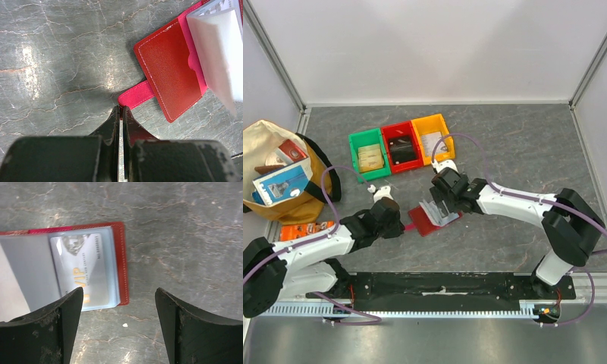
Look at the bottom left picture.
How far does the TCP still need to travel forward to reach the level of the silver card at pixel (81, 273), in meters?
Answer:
0.027 m
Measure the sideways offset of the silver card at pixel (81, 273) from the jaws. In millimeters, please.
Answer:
42 mm left
